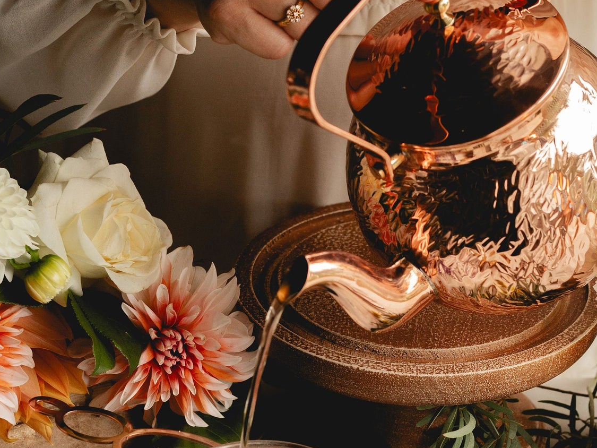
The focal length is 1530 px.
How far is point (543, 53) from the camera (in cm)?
72.3
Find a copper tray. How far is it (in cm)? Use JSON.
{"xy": [414, 342], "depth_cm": 84.9}
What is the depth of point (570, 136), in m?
0.74
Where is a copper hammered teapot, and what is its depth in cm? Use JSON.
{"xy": [467, 138], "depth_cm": 71.0}
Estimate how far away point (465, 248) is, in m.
0.76
